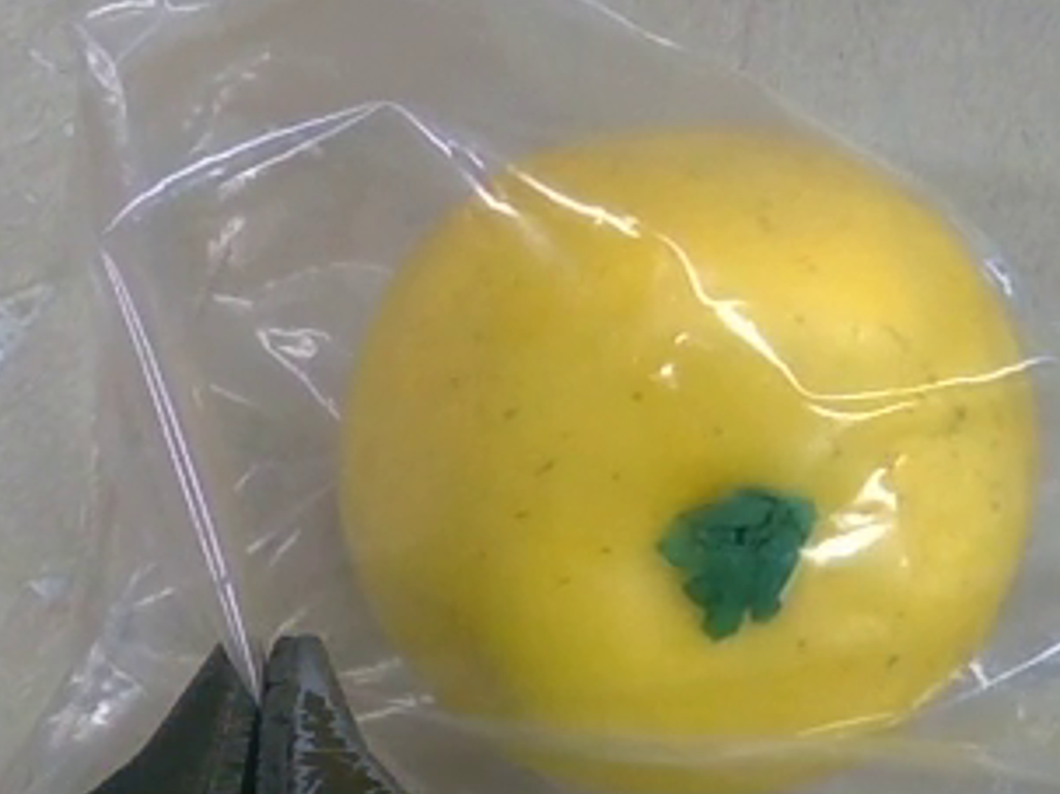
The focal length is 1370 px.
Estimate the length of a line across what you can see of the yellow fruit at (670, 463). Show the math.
True size ≈ 7.9 cm
Endpoints: (344, 463), (1033, 463)
Size in pixels = 1033 - 344 = 689 px
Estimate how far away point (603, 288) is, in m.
0.144
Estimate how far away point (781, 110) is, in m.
0.216
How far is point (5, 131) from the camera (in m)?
0.191
